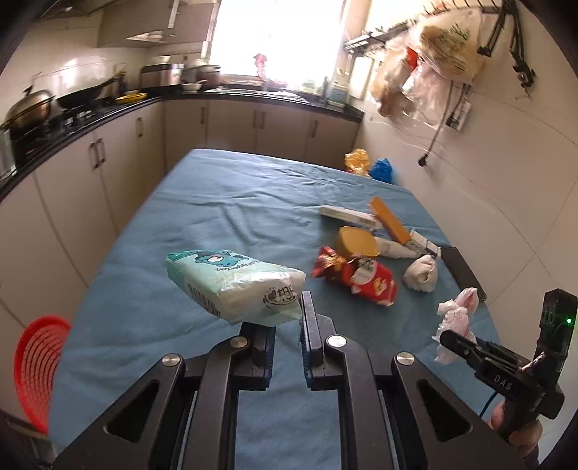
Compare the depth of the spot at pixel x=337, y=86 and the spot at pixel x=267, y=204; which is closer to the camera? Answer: That would be the spot at pixel x=267, y=204.
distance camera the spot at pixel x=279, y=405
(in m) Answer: It's 0.17m away.
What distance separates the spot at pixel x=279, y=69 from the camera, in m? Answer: 1.53m, roughly.
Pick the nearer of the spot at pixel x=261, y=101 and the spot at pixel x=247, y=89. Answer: The spot at pixel x=261, y=101.
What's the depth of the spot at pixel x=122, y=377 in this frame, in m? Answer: The camera is 0.14m from the spot at pixel x=122, y=377.
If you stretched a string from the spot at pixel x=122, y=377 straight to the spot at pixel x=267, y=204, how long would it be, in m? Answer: Roughly 0.36m in a straight line.
